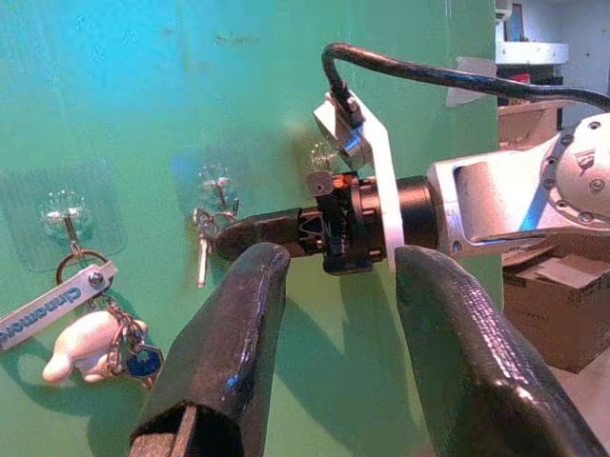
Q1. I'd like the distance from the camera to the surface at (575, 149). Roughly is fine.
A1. Around 186 mm

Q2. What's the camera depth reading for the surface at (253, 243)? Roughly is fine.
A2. Around 243 mm

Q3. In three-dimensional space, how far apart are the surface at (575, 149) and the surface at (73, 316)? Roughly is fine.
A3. Around 275 mm

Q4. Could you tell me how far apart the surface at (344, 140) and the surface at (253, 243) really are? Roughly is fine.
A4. Around 84 mm

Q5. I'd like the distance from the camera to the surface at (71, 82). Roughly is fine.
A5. Around 215 mm

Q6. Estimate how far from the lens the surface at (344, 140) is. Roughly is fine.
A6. Around 231 mm

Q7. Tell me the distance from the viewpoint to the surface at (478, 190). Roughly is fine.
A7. Around 209 mm

